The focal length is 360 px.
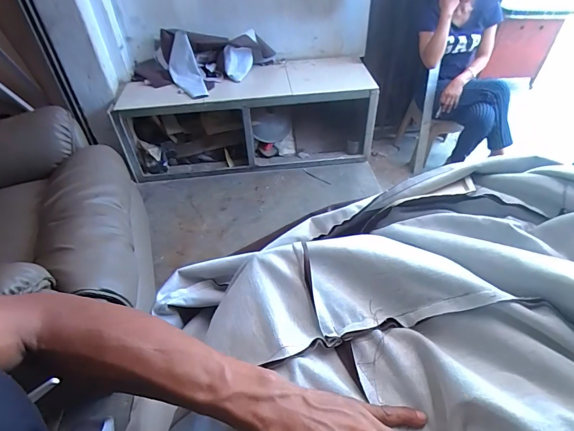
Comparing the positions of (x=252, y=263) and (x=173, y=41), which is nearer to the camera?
(x=252, y=263)

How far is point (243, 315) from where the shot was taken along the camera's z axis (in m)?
0.441

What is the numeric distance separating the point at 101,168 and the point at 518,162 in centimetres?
110.4

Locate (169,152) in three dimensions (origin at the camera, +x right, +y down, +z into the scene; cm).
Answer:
(-57.0, -30.7, 174.0)

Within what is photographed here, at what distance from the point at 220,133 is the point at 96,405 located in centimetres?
120.5

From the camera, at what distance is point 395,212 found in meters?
0.582

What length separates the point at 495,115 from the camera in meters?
1.693

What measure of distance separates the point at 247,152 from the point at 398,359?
60.16 inches

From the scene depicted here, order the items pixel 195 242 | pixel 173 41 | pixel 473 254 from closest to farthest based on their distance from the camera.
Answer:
pixel 473 254, pixel 195 242, pixel 173 41

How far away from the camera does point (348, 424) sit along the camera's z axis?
1.002 ft

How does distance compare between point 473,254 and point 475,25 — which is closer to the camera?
point 473,254

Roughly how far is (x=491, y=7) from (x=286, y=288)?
1.796 metres

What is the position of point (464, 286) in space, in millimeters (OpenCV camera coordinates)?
(192, 77, 388)

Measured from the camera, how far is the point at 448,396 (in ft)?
1.099

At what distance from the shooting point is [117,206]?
1.065m

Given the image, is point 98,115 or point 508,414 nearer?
point 508,414

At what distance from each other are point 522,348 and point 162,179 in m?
1.665

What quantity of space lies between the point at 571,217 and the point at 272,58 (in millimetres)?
1570

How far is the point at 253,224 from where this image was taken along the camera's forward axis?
1.553 m

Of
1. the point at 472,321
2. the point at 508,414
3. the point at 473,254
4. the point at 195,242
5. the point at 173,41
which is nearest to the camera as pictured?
the point at 508,414

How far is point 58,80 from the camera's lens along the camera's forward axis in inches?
61.17

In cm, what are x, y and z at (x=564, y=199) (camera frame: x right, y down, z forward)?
(36.6, -2.1, 47.2)

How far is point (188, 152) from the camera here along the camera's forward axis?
1841mm
